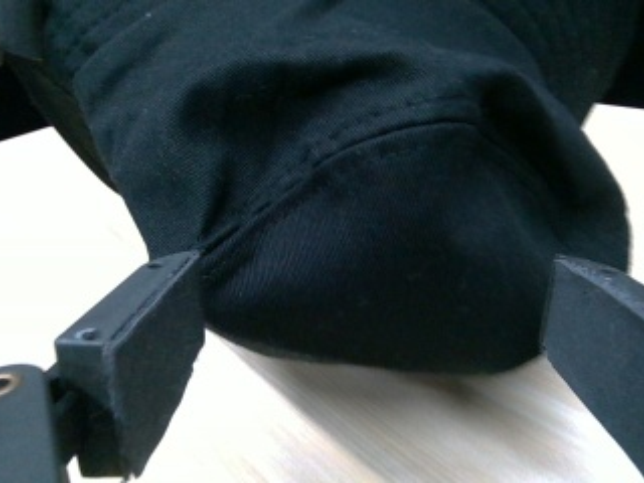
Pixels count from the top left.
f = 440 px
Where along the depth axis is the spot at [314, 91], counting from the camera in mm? Maybe 121 millimeters.
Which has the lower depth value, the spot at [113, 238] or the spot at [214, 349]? The spot at [214, 349], by the look of it.
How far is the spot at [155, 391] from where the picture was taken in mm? Somewhere near 74 millimeters.
